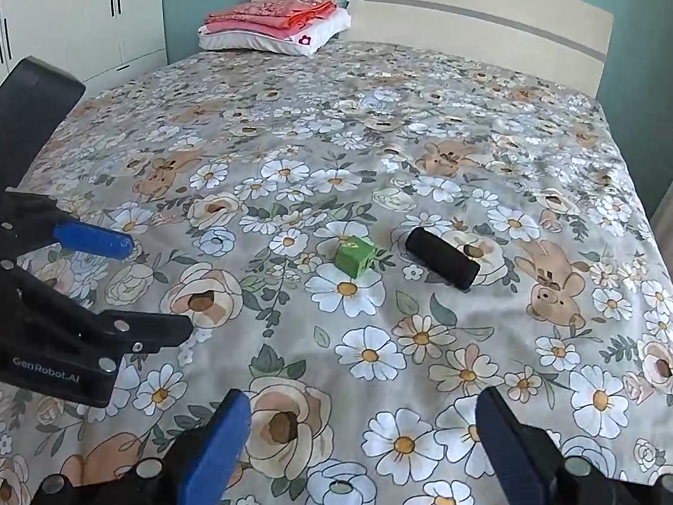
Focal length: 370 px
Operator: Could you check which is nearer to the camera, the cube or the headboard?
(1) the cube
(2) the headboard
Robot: (1) the cube
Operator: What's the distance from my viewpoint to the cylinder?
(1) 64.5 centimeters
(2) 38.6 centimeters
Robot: (2) 38.6 centimeters
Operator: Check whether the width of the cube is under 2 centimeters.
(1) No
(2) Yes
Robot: (1) No
